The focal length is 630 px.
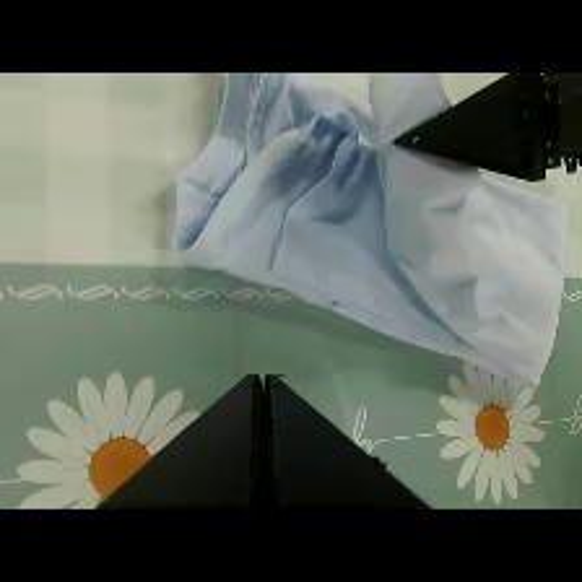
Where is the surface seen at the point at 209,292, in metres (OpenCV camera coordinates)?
(-0.042, -0.006, 0.427)

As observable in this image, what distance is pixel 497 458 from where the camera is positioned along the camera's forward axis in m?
0.511

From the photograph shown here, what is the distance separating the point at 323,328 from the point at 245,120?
6.33 inches

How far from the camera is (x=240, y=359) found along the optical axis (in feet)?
1.404

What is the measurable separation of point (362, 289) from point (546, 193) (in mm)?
257

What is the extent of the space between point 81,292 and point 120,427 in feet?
0.287

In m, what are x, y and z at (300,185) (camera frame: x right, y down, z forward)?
(0.021, -0.084, 0.455)

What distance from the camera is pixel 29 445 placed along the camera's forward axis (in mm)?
360

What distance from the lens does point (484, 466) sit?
504 millimetres

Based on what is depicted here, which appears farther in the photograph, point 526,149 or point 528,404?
point 528,404

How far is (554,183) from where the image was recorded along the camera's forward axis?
0.597 metres

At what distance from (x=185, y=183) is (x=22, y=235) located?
114 millimetres

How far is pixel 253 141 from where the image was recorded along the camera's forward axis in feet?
1.467

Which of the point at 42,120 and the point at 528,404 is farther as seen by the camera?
the point at 528,404

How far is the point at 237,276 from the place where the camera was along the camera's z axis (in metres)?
0.438

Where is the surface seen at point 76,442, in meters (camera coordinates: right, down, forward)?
(-0.116, 0.085, 0.372)

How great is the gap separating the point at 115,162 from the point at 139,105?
46 millimetres

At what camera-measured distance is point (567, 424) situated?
0.552m

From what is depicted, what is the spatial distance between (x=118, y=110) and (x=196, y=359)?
0.575ft

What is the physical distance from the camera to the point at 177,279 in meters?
0.418
